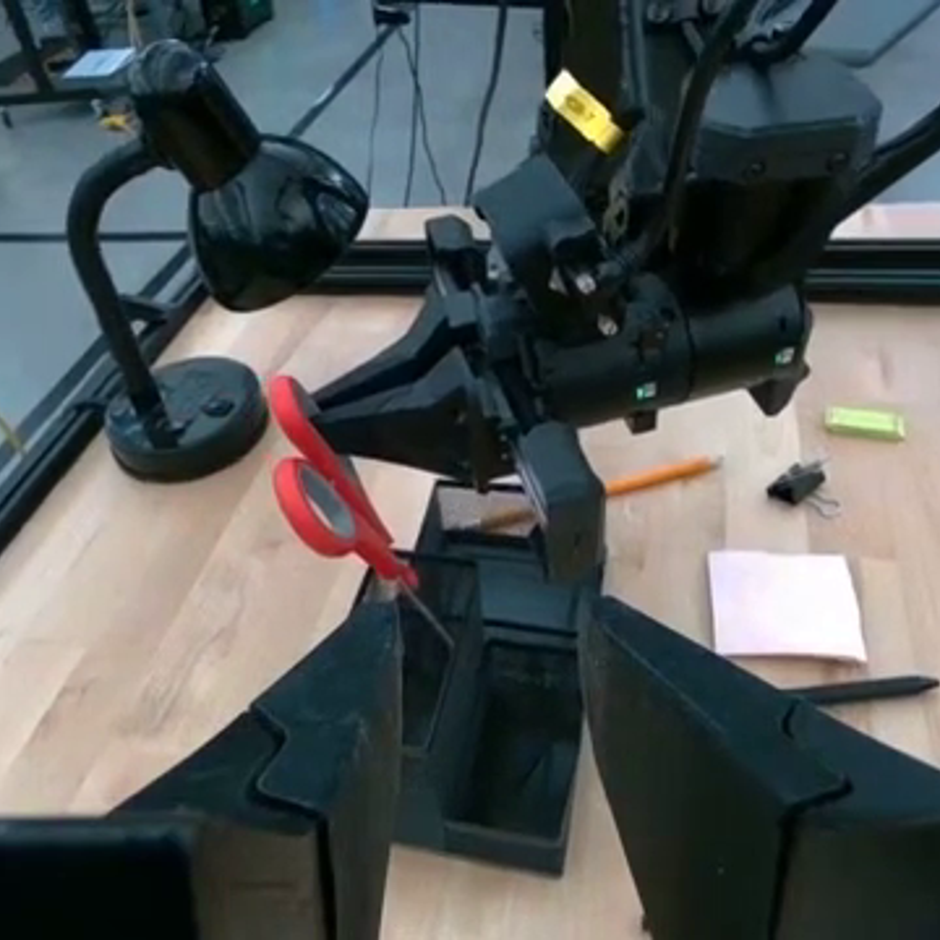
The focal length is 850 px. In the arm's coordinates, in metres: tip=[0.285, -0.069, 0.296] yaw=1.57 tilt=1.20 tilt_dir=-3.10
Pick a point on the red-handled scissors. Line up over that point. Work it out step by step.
Red-handled scissors: at (319, 489)
Spot straight below the gripper: below the image
Error right in the image ≈ -0.053 m
Error up in the image ≈ 0.164 m
Image right, in the arm's axes = (cos(yaw), sin(yaw)) = (cos(1.57), sin(1.57)) = (0.001, 1.000)
Image up, in the arm's axes = (-sin(yaw), cos(yaw)) = (-1.000, 0.001)
Move = error right * image right + error up * image up = -0.053 * (0.001, 1.000) + 0.164 * (-1.000, 0.001) = (-0.164, -0.053) m
Goal = tip + move = (0.285, -0.069) + (-0.164, -0.053) = (0.121, -0.122) m
Length of the move = sqrt((-0.164)^2 + (-0.053)^2) = 0.172 m
Lined up to begin with (within 0.02 m)? 0.172 >= 0.02, so no
